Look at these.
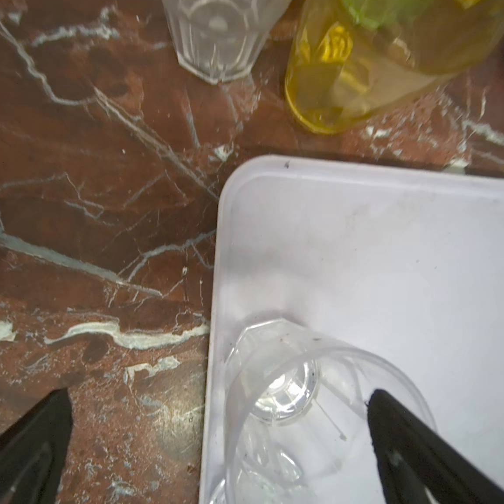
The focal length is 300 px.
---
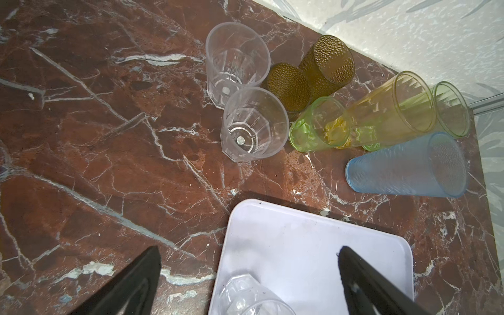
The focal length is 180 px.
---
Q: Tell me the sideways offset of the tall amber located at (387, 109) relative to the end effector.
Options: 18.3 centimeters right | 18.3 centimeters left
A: 18.3 centimeters right
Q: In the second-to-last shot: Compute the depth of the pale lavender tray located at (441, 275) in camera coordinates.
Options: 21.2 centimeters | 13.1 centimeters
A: 21.2 centimeters
